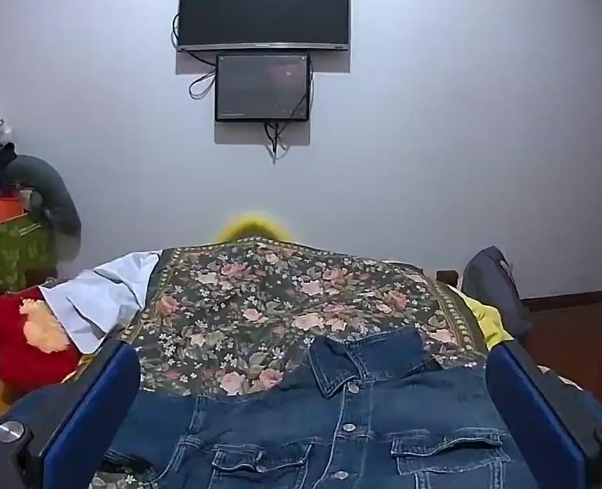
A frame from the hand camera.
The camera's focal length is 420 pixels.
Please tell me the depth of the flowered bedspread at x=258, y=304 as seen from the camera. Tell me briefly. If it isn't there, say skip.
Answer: About 0.9 m from the camera.
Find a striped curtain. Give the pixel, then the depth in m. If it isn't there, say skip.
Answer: skip
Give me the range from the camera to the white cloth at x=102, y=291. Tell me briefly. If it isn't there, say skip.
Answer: About 0.9 m.
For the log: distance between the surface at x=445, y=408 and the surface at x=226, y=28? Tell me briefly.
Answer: About 1.6 m.
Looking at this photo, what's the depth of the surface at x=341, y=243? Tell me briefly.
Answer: Around 1.9 m.
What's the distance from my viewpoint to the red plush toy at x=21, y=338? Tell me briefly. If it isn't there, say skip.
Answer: Approximately 0.6 m.
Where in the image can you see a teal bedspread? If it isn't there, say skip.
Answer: skip
